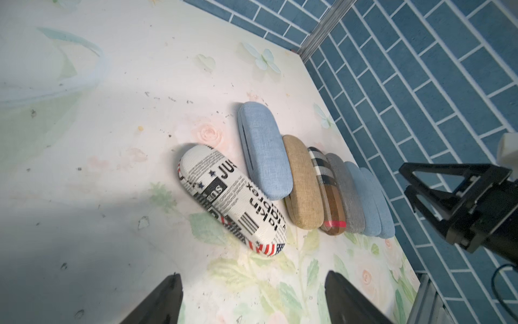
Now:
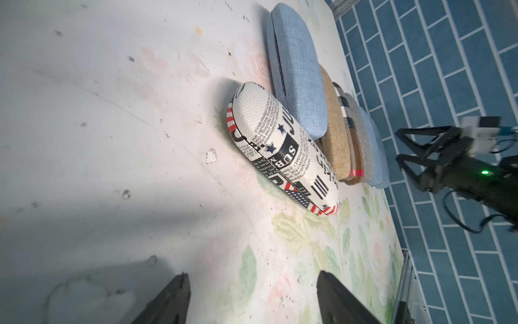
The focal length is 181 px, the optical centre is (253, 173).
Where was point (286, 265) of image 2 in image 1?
[223, 307]
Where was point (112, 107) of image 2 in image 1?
[60, 206]
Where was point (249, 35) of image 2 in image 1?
[191, 113]
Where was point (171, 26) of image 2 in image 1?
[115, 134]
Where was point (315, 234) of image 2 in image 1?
[264, 272]
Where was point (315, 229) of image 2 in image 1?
[264, 268]
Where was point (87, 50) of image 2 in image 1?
[47, 173]
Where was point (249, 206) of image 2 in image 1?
[181, 257]
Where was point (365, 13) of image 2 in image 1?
[329, 50]
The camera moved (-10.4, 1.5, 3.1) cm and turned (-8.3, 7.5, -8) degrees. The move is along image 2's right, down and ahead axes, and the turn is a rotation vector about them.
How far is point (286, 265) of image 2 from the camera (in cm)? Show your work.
In image 1: (223, 307)
Lens distortion: small, but non-square pixels can throw off triangulation
Depth by eye ≈ 16.9 cm
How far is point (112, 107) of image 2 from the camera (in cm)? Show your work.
In image 1: (60, 206)
Lens distortion: small
Corrected for the turn = (60, 206) rotated by (8.3, -7.5, 8) degrees = (1, 149)
Shift in x = 1 - 112 = -111 px
Pixels from centre = 1 - 253 = -252 px
Depth = (focal length × move right - pixels from centre × move ahead) / shift = (181 × (-10.4) - (-252) × 3.1) / (-111) = (-1882.4 - (-781.2)) / (-111) = -1101.2 / (-111) = 9.9 cm
